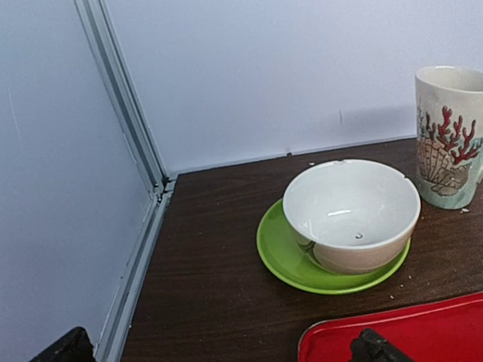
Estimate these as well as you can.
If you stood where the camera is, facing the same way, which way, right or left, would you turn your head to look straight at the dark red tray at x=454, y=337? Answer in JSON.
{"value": "right"}
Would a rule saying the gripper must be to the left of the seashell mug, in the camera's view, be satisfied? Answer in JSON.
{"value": "yes"}
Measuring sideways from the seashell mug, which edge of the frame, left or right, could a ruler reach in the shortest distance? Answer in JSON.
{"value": "right"}
